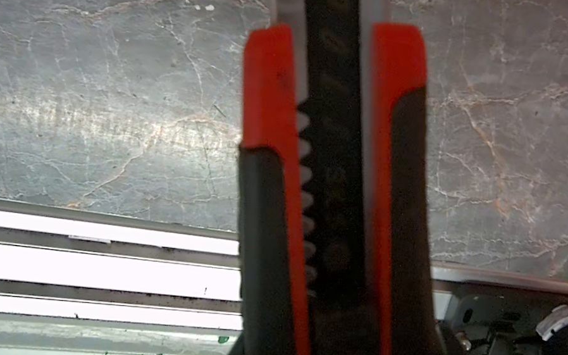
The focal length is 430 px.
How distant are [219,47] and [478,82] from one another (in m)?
0.154

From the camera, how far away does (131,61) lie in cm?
22.5

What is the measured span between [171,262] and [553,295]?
258 mm

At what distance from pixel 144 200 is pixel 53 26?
0.313 ft

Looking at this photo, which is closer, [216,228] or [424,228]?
[424,228]

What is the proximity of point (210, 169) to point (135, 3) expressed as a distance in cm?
9.1

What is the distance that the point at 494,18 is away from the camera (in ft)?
0.750

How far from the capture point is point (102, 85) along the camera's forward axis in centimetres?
22.9

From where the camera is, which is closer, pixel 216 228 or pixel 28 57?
pixel 28 57

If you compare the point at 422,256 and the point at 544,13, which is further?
the point at 544,13

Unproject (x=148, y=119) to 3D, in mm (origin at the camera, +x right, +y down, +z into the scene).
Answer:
(-70, -30, 237)

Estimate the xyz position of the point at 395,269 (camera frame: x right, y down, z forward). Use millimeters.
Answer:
(17, 13, 65)

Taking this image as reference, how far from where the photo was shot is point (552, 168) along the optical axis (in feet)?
0.889

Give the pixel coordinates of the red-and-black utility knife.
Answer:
[334,6]

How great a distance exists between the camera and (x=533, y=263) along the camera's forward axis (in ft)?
0.985

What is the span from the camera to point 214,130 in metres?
0.243

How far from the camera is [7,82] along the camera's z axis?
225mm

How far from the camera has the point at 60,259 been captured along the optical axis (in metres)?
0.266
